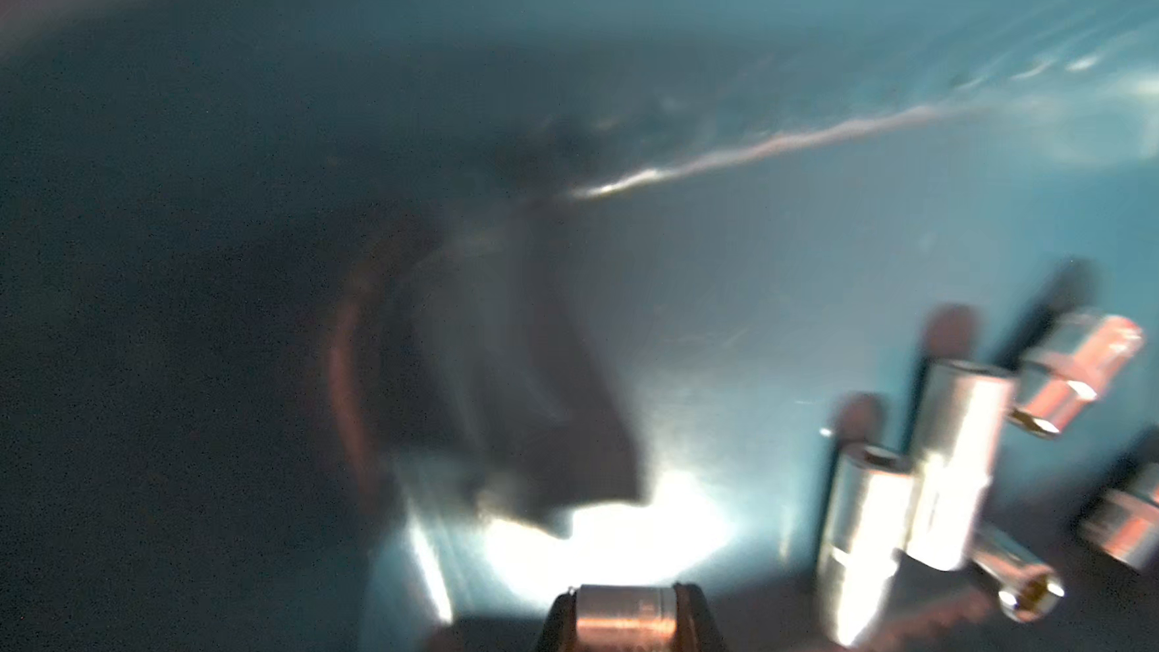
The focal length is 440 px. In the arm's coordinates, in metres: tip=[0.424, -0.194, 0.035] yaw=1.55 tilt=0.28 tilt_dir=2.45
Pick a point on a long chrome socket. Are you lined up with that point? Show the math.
Long chrome socket: at (866, 514)
Spot straight below the gripper: (627, 610)
Error right in the picture ≈ 0.060 m
Error up in the picture ≈ 0.011 m
Picture right, in the arm's axes = (cos(yaw), sin(yaw)) = (cos(1.55), sin(1.55)) = (0.021, 1.000)
Picture up, in the arm's axes = (-sin(yaw), cos(yaw)) = (-1.000, 0.021)
Move = error right * picture right + error up * picture up = 0.060 * (0.021, 1.000) + 0.011 * (-1.000, 0.021) = (-0.010, 0.060) m
New position = tip + move = (0.424, -0.194) + (-0.010, 0.060) = (0.414, -0.134) m
Distance to move = sqrt((-0.010)^2 + 0.060^2) = 0.061 m
Lined up (within 0.02 m)? 0.061 >= 0.02, so no
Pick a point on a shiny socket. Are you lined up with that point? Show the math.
Shiny socket: at (968, 392)
Spot straight below the gripper: (627, 610)
Error right in the picture ≈ 0.080 m
Error up in the picture ≈ 0.040 m
Picture right, in the arm's axes = (cos(yaw), sin(yaw)) = (cos(1.55), sin(1.55)) = (0.021, 1.000)
Picture up, in the arm's axes = (-sin(yaw), cos(yaw)) = (-1.000, 0.021)
Move = error right * picture right + error up * picture up = 0.080 * (0.021, 1.000) + 0.040 * (-1.000, 0.021) = (-0.038, 0.081) m
New position = tip + move = (0.424, -0.194) + (-0.038, 0.081) = (0.386, -0.113) m
Distance to move = sqrt((-0.038)^2 + 0.081^2) = 0.089 m
Lined up (within 0.02 m)? 0.089 >= 0.02, so no
